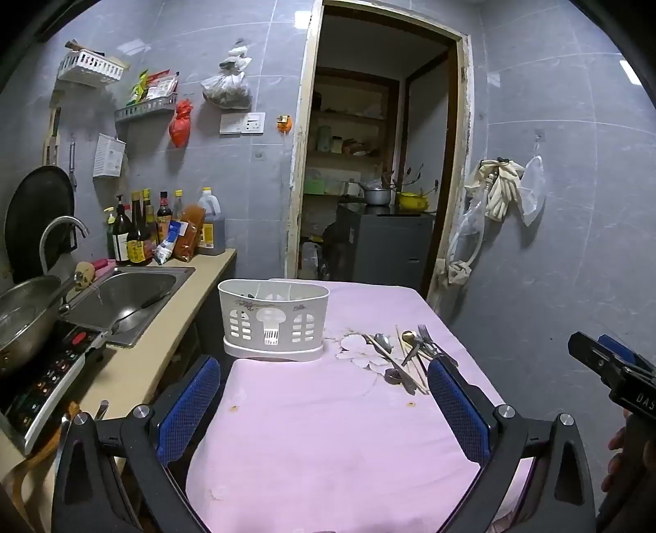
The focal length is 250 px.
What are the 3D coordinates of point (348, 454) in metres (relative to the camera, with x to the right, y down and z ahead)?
(0.032, 0.218, 0.275)

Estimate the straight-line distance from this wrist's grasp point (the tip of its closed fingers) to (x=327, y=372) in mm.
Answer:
317

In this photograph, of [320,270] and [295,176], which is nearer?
[295,176]

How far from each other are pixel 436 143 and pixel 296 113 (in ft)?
3.476

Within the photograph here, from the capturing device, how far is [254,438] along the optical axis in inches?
11.13

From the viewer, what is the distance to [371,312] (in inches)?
24.88

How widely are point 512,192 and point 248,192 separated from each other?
1020 millimetres

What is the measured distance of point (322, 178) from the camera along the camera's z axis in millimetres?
2105

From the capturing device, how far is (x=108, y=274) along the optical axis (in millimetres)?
648

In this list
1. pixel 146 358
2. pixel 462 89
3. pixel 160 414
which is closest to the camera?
pixel 160 414

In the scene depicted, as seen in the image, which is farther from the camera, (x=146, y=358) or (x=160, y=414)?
(x=146, y=358)

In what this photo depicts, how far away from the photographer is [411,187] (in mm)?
1756

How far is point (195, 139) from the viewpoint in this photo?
0.768m

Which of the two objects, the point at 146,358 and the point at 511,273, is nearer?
the point at 146,358

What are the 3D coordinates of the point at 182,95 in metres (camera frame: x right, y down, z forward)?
(-0.566, -0.761, 0.672)

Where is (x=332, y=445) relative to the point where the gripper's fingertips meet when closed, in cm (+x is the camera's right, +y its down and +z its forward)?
(1.2, 17.7, 15.6)

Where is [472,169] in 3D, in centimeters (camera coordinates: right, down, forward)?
(67.5, -53.0, 92.1)

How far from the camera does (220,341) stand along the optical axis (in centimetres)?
115.2

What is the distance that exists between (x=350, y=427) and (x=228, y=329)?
10.32 inches

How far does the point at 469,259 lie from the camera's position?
101.7cm

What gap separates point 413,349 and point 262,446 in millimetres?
349

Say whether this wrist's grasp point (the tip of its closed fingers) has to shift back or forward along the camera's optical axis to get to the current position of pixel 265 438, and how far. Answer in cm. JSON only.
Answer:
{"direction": "forward", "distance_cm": 15.5}

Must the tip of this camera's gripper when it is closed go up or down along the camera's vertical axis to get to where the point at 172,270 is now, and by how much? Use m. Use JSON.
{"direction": "up", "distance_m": 0.084}

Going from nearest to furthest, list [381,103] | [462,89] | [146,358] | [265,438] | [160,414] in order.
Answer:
[160,414] → [265,438] → [146,358] → [462,89] → [381,103]

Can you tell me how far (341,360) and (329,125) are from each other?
2170 mm

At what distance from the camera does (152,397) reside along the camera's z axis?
1.045ft

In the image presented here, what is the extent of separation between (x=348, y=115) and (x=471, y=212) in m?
1.610
